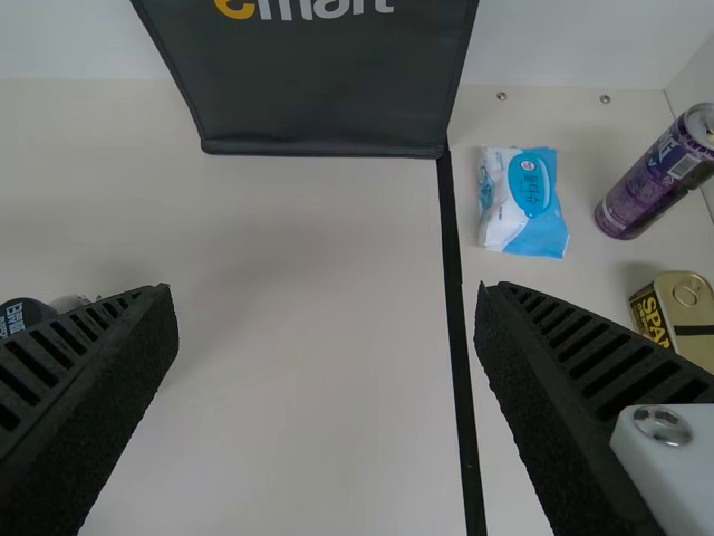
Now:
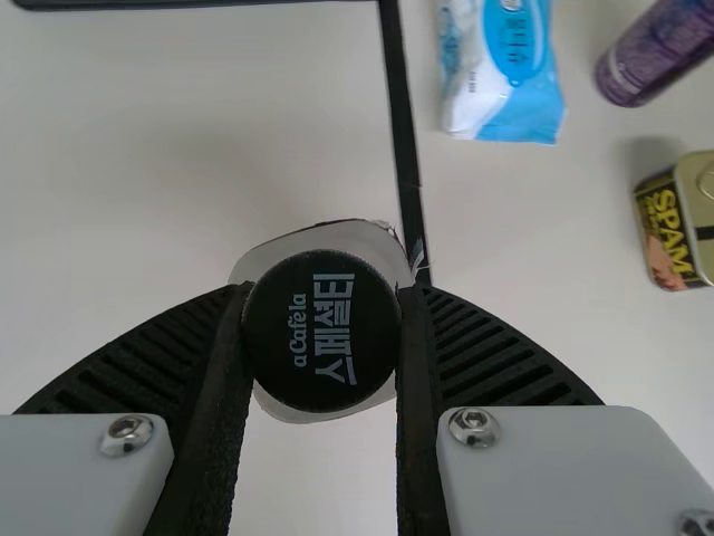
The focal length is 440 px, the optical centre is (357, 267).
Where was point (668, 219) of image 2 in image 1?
[653, 319]
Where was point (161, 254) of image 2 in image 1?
[271, 313]
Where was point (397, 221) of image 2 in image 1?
[443, 306]
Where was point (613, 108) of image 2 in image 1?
[609, 240]
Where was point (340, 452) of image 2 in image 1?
[389, 481]
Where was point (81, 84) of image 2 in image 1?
[235, 198]
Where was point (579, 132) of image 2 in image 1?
[583, 254]
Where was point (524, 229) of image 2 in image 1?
hidden
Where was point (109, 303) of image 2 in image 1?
[230, 344]
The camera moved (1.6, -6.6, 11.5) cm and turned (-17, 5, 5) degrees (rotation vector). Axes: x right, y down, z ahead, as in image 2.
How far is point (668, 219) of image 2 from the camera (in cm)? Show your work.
In image 1: (653, 319)
Lens distortion: small
Without the rotation = (653, 319) rotated by (17, -5, -5) degrees = (602, 164)
Parallax in x = 602 - 668 = -66 px
Pixels from centre = 602 - 357 = 245 px
Depth = (focal length * move right - pixels from centre * move ahead) / parallax = (440 * 1.6 - 245 * 11.5) / (-66) = (704 - 2817.5) / (-66) = -2113.5 / (-66) = 32.0 cm
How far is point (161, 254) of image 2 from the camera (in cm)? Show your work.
In image 1: (271, 313)
Lens distortion: small
Without the rotation = (271, 313) rotated by (17, -5, -5) degrees = (228, 190)
Parallax in x = 228 - 161 = 67 px
Pixels from centre = 228 - 357 = -129 px
Depth = (focal length * move right - pixels from centre * move ahead) / parallax = (440 * 1.6 - (-129) * 11.5) / 67 = (704 - (-1483.5)) / 67 = 2187.5 / 67 = 32.6 cm
